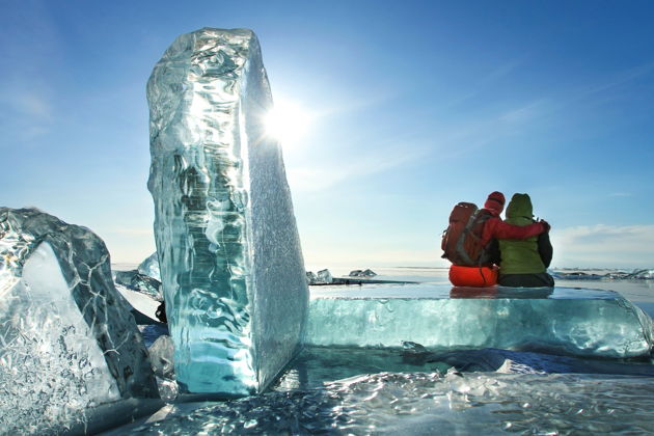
If you measured the ice shard at 222,215 with a tape, what would you get along its longest side? Use a full sentence.
Answer:
The true length of the ice shard at 222,215, not its pixel size, is 1.73 m.
Can the hand, opened 0.36 m, get around the ice shard at 222,215?
Answer:
nope
